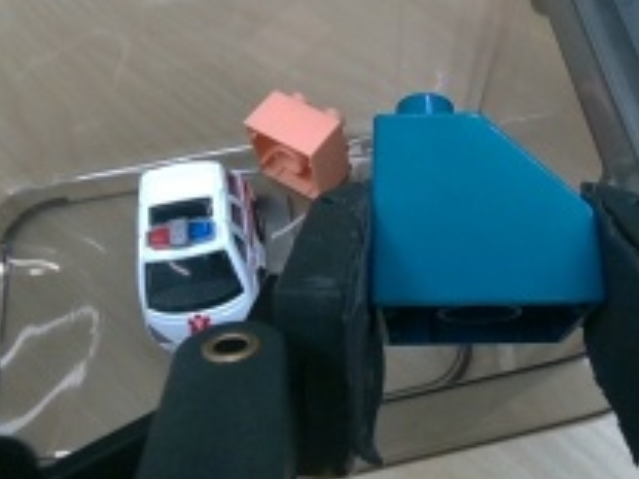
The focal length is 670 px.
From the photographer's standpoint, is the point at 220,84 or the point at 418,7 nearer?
the point at 418,7

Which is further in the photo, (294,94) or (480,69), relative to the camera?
(294,94)

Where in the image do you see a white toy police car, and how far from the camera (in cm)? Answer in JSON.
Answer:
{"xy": [192, 254], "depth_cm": 22.7}

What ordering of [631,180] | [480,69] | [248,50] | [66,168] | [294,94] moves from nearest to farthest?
1. [631,180]
2. [480,69]
3. [248,50]
4. [294,94]
5. [66,168]

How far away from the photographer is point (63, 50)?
0.247 m

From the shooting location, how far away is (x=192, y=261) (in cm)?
22.9

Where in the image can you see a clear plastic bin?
(78, 23)

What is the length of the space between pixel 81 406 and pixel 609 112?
8.11 inches

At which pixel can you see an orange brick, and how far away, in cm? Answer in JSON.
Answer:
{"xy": [297, 140], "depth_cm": 25.0}

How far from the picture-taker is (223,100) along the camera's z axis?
10.96 inches

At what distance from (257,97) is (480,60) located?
0.096m

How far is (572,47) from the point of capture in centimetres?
15.4

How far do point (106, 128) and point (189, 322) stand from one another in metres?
0.101

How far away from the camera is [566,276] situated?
8.7 centimetres

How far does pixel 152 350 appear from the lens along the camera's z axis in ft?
0.855

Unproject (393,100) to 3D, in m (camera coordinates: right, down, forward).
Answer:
(0.032, -0.059, 0.282)

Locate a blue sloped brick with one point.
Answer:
[476, 230]

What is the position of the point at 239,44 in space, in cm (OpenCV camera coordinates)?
(-2.9, -7.2, 25.0)

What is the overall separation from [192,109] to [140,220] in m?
0.068

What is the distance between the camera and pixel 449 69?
252 millimetres

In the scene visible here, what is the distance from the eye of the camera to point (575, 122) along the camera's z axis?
0.520 feet
